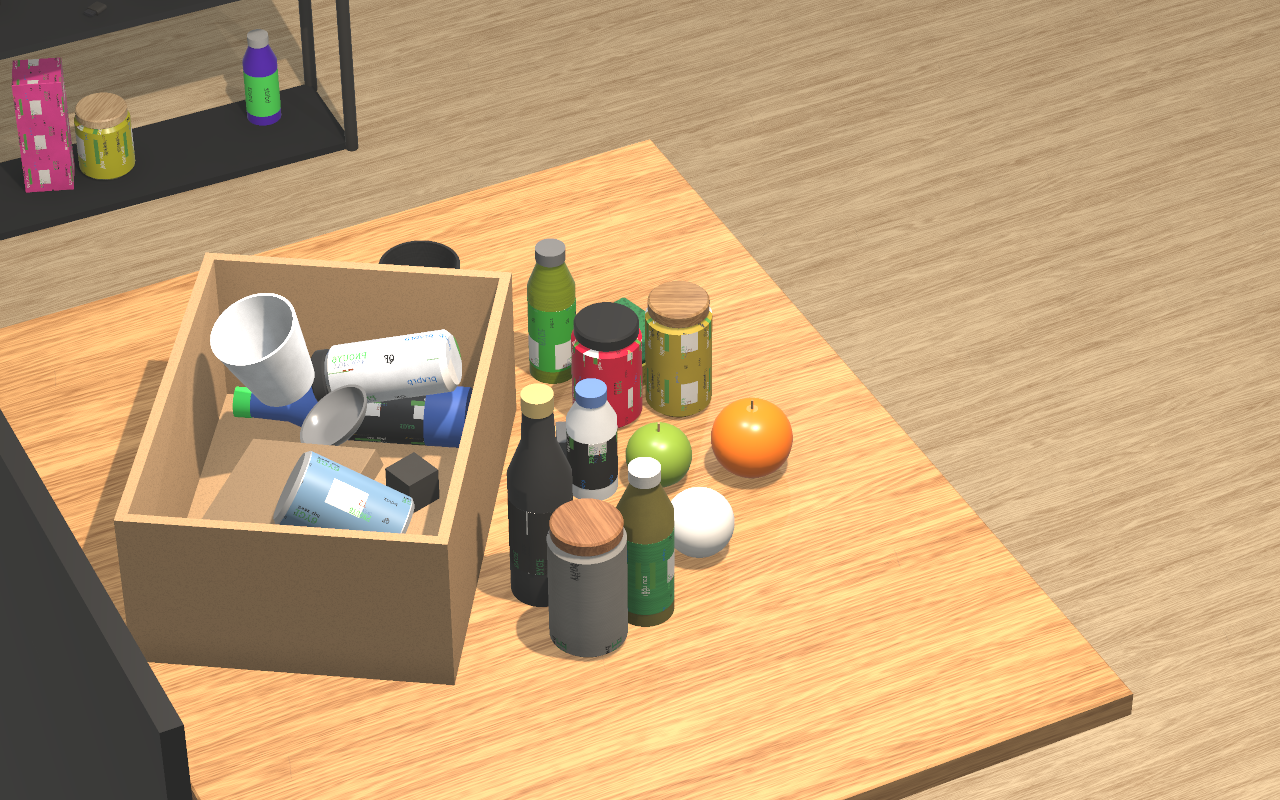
<question>Please determine how far apart the cup near x=264, y=348 and the jar near x=678, y=349 are. Give it in meters.</question>
<answer>0.40 m</answer>
<question>The point at x=991, y=785 to the point at x=311, y=230, how far in meters?</question>
<answer>1.39 m</answer>
<question>How far apart are the point at x=135, y=282 and the point at x=228, y=621 in real space, point to point in meters?</question>
<answer>1.77 m</answer>
<question>whether the point at x=311, y=230 is farther from the viewer than the jar near x=678, y=349
Reply YES or NO.</question>
<answer>YES</answer>
<question>Along the viewing direction, how far away is the cup near x=264, y=348 in meters?</question>
<answer>3.62 m</answer>
<question>Depth to the point at x=991, y=785, please. Give it in meters.</question>
<answer>4.36 m</answer>
<question>Compute the depth of the point at x=135, y=282 in camera coordinates. Give it in meters.</question>
<answer>5.12 m</answer>
<question>So how far is the point at x=45, y=592 from the point at x=722, y=691 in meters?</question>
<answer>0.65 m</answer>
